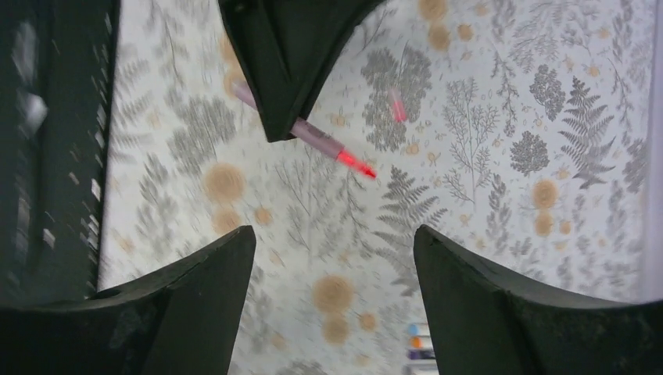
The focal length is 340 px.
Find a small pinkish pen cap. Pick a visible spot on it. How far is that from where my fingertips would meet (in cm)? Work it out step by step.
Where the fingertips would meet: at (332, 233), depth ~ 14.9 cm
Small pinkish pen cap: at (394, 95), depth ~ 40.0 cm
Forward = object depth - fingertip depth = 40.0 - 14.9 = 25.1 cm
Right of the fingertips ~ 7.1 cm
Down from the fingertips ~ -13.1 cm
Straight-line distance = sqrt(forward**2 + right**2 + down**2) = sqrt(25.1**2 + 7.1**2 + (-13.1)**2) = 29.2 cm
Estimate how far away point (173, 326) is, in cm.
7.7
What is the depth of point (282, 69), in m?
0.187
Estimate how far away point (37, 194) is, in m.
0.314
